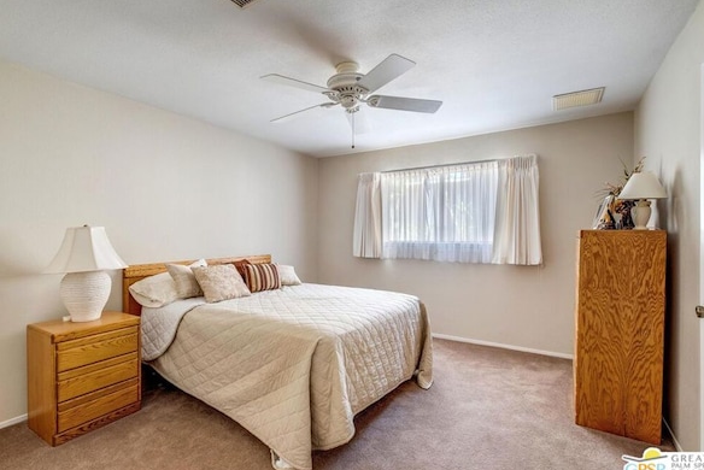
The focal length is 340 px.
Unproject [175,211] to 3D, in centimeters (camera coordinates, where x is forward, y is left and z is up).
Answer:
(341, 177, 24)

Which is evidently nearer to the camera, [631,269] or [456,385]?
[631,269]

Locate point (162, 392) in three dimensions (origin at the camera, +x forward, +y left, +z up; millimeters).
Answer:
(2855, 1586, -1311)

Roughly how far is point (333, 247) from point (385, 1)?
3.80m

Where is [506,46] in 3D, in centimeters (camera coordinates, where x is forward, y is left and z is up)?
(219, -98, 120)

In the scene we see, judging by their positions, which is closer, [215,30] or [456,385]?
[215,30]

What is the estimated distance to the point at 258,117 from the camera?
11.5 ft

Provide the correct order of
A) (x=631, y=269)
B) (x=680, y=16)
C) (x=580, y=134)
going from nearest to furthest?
(x=680, y=16) < (x=631, y=269) < (x=580, y=134)

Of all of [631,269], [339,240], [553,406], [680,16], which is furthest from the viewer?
[339,240]

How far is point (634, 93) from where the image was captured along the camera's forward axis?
9.61 feet

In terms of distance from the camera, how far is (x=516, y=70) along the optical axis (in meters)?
2.52

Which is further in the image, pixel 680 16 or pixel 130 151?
pixel 130 151

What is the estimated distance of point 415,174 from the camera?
451cm

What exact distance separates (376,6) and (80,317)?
9.11ft

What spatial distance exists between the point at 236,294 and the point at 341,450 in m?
1.59

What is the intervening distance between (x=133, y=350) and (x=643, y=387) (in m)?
3.46

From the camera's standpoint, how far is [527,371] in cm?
330

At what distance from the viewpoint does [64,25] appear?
194cm

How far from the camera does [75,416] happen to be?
218 centimetres

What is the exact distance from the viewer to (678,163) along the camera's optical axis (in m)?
2.12

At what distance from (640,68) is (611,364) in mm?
2075

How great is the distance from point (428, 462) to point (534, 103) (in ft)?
9.87

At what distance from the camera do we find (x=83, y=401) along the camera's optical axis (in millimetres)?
2226
